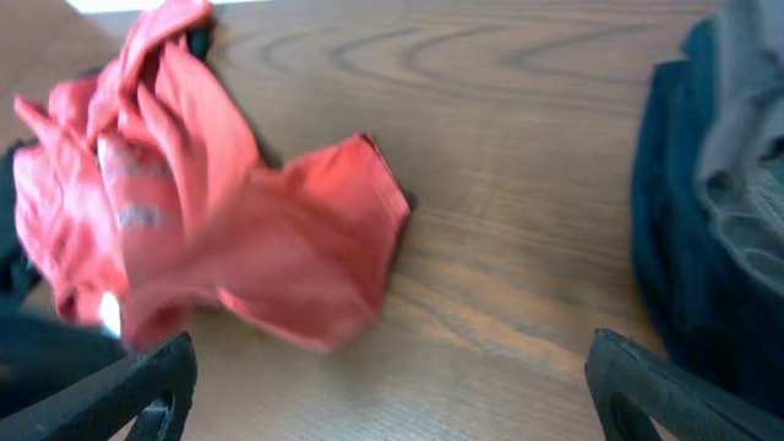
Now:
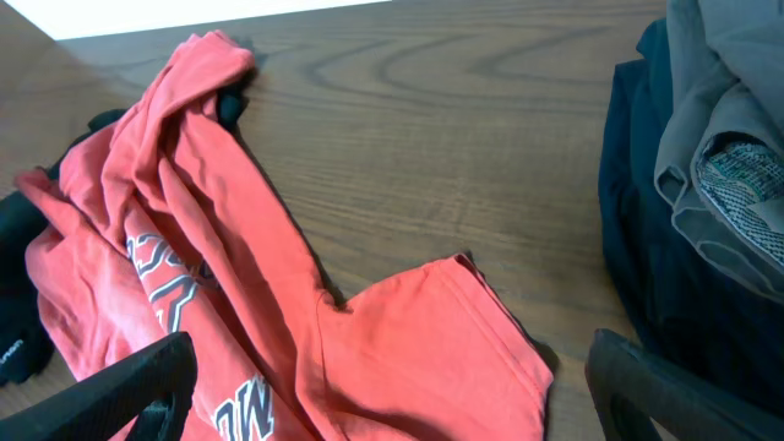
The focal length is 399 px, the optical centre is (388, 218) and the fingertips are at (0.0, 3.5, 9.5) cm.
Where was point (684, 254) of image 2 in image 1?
[718, 262]
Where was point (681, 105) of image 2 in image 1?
[731, 107]
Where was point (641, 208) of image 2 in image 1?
[674, 213]
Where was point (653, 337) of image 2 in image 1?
[678, 345]
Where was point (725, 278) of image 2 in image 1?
[768, 291]
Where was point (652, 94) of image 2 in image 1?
[695, 96]
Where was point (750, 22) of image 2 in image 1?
out of view
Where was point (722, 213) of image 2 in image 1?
[776, 220]
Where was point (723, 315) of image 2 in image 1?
[759, 327]
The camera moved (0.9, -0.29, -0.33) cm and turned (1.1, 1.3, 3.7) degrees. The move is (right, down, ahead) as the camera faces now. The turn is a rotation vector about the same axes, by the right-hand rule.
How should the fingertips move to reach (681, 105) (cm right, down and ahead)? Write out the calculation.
In image 1: (731, 107)
Lens distortion: small
Corrected for the turn = (731, 107) rotated by (-1.1, -1.3, -3.7) degrees = (706, 96)
Disparity in x = 706 - 681 = 25 px
Pixels from centre = 706 - 388 = 318 px
Depth = (focal length * move right - pixels from centre * move ahead) / disparity = (399 * 0.9 - 318 * (-0.33)) / 25 = (359.1 - (-104.94)) / 25 = 464.04 / 25 = 18.6 cm
Right of the camera ≈ 13.9 cm
Down from the camera ≈ -5.3 cm
Offset = (right, down, depth) - fingertips = (13.9, -5.3, 18.6) - (0.0, 3.5, 9.5) = (13.9, -8.8, 9.1) cm
Between the fingers? no
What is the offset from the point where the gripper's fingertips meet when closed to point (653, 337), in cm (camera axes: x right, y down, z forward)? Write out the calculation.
In image 1: (678, 345)
Lens distortion: small
Corrected for the turn = (678, 345) rotated by (-1.1, -1.3, -3.7) degrees = (674, 333)
Disparity in x = 674 - 653 = 21 px
Pixels from centre = 674 - 388 = 286 px
Depth = (focal length * move right - pixels from centre * move ahead) / disparity = (399 * 0.9 - 286 * (-0.33)) / 21 = (359.1 - (-94.38)) / 21 = 453.48 / 21 = 21.6 cm
Right of the camera ≈ 14.5 cm
Down from the camera ≈ 6.5 cm
Offset = (right, down, depth) - fingertips = (14.5, 6.5, 21.6) - (0.0, 3.5, 9.5) = (14.5, 3.0, 12.1) cm
Between the fingers? no
